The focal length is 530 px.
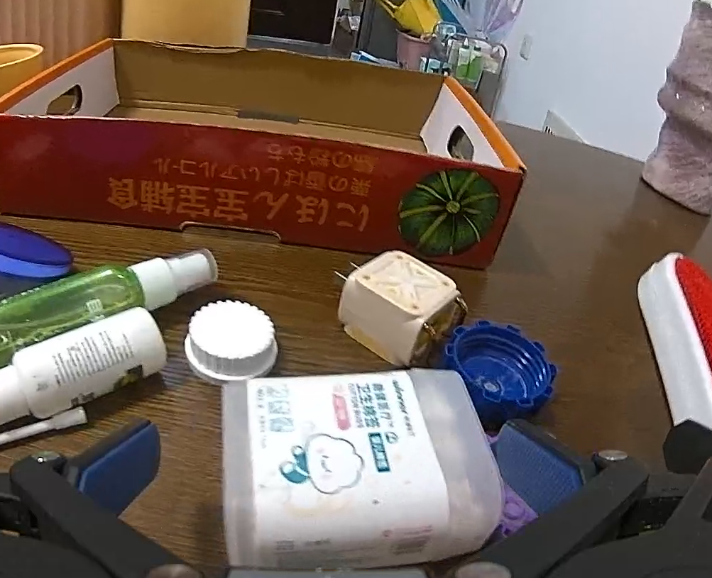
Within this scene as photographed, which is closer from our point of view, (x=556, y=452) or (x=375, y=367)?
(x=556, y=452)

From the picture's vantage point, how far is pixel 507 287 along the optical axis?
32.0cm

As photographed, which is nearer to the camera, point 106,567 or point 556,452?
point 106,567

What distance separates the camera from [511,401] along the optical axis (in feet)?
0.691

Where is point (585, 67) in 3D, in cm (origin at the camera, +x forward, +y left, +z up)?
(125.9, -63.0, 60.0)

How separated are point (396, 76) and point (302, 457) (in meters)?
0.404

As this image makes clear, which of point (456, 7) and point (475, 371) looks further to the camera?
point (456, 7)

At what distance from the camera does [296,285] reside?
0.281m

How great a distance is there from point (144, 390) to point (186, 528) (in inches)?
2.63

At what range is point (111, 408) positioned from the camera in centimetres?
19.4

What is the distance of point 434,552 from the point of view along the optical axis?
149 mm

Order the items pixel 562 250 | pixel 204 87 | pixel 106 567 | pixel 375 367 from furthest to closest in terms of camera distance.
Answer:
pixel 204 87 → pixel 562 250 → pixel 375 367 → pixel 106 567

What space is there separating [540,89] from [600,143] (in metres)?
0.485

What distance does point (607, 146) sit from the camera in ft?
3.732

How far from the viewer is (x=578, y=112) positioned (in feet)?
4.245

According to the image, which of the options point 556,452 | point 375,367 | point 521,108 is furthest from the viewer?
point 521,108

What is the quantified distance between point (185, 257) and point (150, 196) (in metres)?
0.068

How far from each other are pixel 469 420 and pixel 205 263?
14.5 centimetres

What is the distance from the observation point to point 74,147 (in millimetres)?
262

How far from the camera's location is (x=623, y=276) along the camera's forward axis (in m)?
0.363

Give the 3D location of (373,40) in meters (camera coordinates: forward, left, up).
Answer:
(2.840, -0.110, 1.437)

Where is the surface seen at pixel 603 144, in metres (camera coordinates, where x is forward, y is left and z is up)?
(1.154, -0.602, 0.349)

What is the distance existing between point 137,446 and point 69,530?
5.6 centimetres
